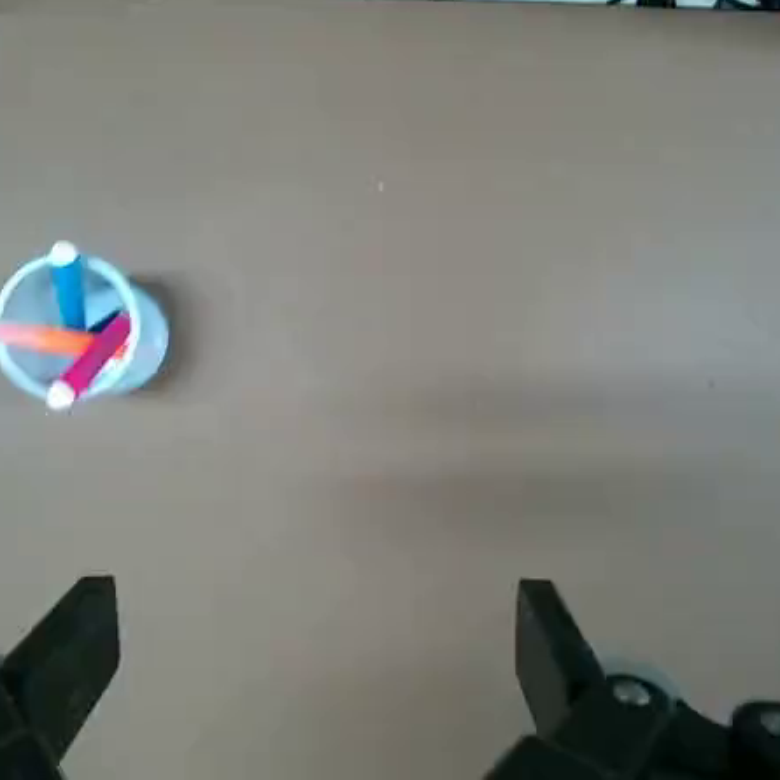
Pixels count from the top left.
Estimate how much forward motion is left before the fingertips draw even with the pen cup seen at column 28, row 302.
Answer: 28.6 centimeters
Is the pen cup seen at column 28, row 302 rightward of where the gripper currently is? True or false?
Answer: false
